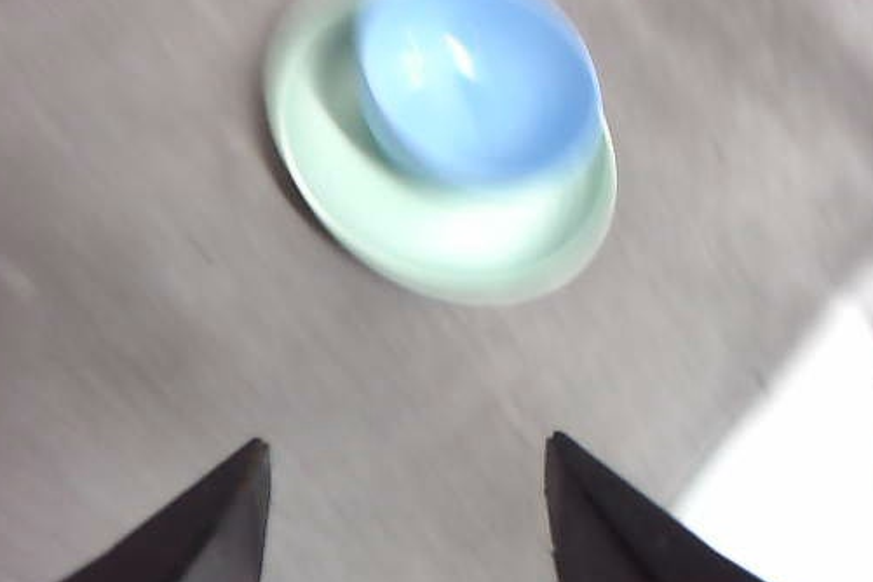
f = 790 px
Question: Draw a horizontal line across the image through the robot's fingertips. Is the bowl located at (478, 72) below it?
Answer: No

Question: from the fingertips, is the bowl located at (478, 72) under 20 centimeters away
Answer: No

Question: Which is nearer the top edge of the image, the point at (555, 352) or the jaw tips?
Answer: The point at (555, 352)

